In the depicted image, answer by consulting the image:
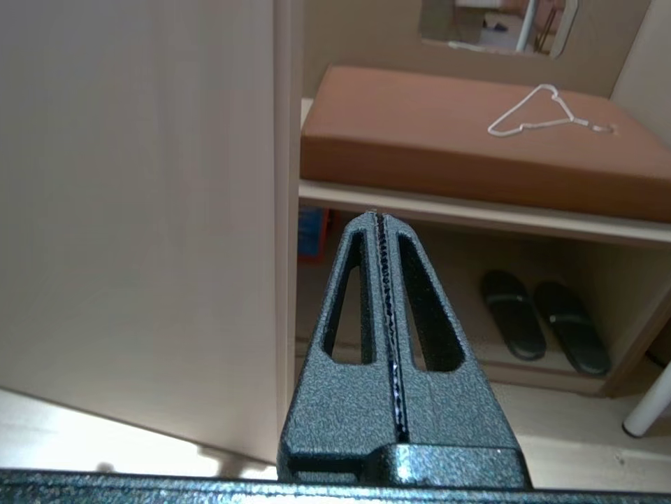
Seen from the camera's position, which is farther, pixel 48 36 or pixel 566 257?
pixel 566 257

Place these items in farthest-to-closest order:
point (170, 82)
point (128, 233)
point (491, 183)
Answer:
point (491, 183) > point (128, 233) > point (170, 82)

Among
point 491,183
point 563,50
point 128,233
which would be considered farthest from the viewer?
point 563,50

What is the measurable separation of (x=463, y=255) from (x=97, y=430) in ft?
3.191

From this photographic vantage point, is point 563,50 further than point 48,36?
Yes

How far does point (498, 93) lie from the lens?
1.032m

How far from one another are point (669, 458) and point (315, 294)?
32.07 inches

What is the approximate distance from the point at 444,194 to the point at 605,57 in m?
0.632

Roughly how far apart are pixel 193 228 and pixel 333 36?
0.812 meters

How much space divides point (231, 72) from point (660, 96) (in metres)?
0.914

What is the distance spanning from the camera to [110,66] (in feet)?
1.467

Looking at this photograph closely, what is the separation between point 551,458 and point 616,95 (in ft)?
2.798

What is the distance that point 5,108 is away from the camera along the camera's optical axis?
0.508 metres

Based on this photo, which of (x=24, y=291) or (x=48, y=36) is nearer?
(x=48, y=36)

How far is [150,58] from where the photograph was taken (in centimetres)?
43.1

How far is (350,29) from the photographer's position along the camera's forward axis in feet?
3.718

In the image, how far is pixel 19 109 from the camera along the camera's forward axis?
1.657 ft

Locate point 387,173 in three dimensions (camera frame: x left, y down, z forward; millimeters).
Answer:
(-91, -139, 800)

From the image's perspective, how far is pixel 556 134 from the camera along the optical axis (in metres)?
0.848

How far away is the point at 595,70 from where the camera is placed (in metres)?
1.092

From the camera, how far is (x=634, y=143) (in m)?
0.853

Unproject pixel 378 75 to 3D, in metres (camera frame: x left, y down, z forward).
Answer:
(-0.100, -0.416, 1.062)

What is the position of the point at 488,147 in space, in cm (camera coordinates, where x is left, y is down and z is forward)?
(-26.5, -18.1, 78.1)
